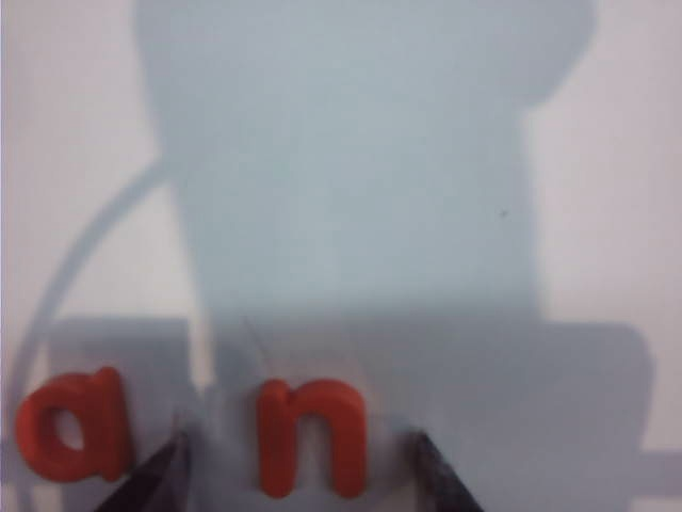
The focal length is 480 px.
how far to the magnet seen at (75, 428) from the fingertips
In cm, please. Approximately 4.7 centimeters.
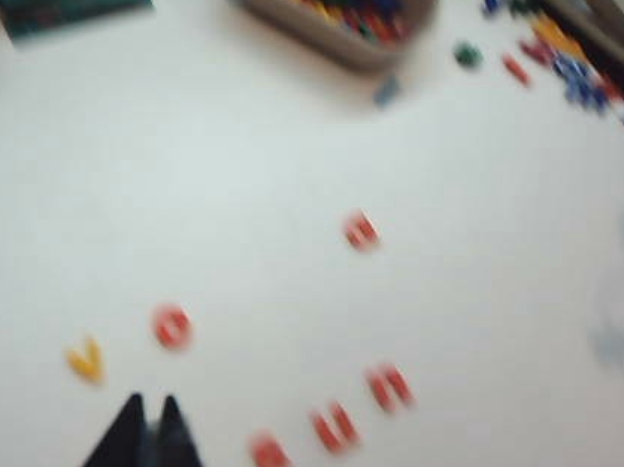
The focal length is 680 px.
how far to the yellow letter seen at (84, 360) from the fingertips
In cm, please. Approximately 36.8 centimeters.
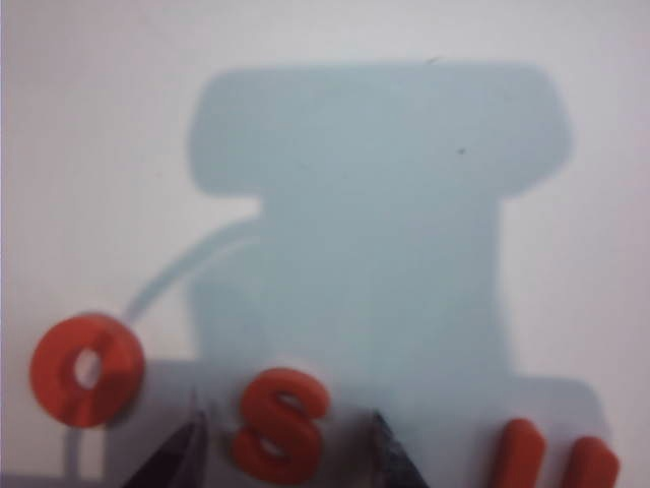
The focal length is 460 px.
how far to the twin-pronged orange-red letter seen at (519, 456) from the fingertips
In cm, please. Approximately 4.9 centimeters.
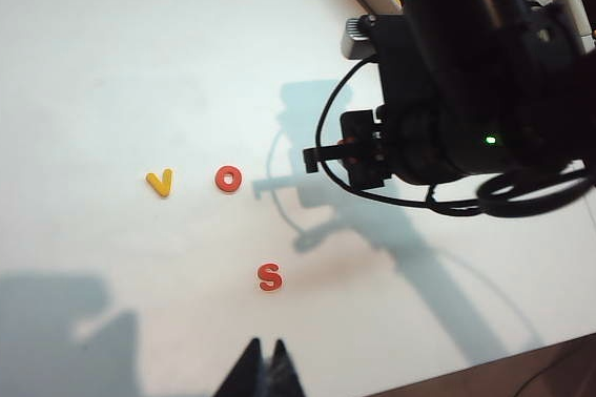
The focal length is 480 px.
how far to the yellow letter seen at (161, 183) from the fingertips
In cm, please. Approximately 34.8 centimeters.
